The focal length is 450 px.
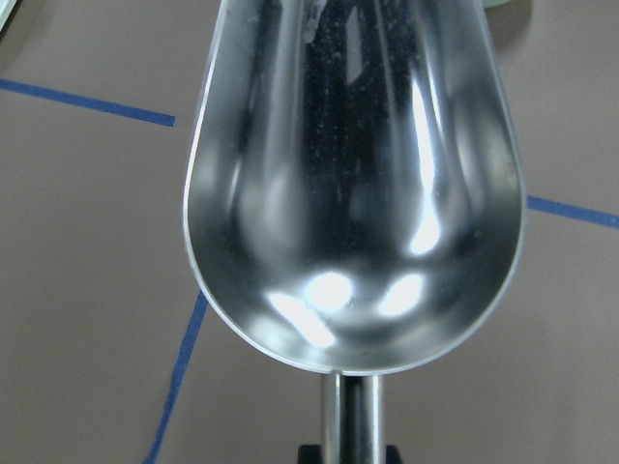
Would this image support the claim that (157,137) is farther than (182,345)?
Yes

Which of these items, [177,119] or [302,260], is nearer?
[302,260]

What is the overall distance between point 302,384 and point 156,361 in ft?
0.36

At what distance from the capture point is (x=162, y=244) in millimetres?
351

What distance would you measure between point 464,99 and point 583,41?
285 millimetres

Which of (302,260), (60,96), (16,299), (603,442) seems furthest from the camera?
(60,96)

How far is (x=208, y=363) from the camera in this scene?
328 millimetres

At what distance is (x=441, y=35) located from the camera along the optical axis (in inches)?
6.82

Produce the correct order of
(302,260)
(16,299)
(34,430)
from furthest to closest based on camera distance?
(16,299) > (34,430) > (302,260)

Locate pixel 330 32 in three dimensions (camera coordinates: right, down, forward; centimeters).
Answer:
(0.8, -7.7, 17.3)

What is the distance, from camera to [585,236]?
335 mm

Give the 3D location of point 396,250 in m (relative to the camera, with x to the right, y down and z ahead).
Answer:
(0.031, 0.007, 0.162)

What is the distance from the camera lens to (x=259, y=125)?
6.76 inches

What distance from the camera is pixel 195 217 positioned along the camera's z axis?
0.16 metres

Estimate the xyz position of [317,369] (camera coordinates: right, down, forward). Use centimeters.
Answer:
(0.2, 4.2, 13.4)

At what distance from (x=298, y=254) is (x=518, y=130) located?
27.3 cm

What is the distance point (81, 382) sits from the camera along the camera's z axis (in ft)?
1.08

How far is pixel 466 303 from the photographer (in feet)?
0.50

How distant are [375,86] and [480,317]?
93 millimetres

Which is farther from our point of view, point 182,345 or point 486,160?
point 182,345

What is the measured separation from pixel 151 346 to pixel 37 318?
94mm

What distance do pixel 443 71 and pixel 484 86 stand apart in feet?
0.05

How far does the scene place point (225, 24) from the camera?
0.564 feet
